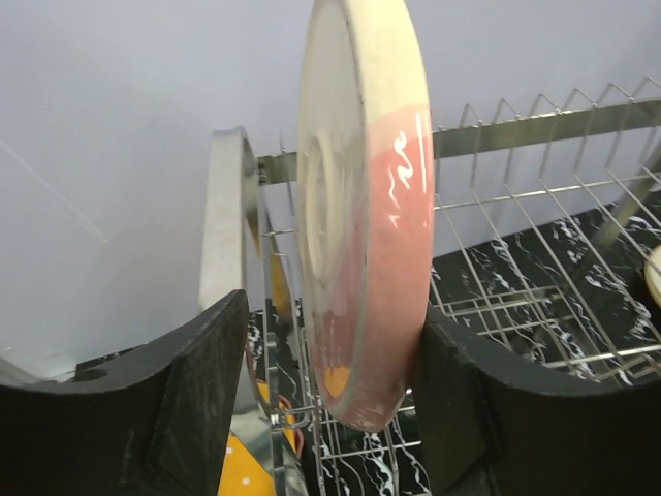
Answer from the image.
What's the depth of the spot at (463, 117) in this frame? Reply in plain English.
0.481 m from the camera.
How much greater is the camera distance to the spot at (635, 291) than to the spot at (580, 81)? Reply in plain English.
By about 0.124 m.
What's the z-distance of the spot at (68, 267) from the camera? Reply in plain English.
Somewhere near 0.473 m.
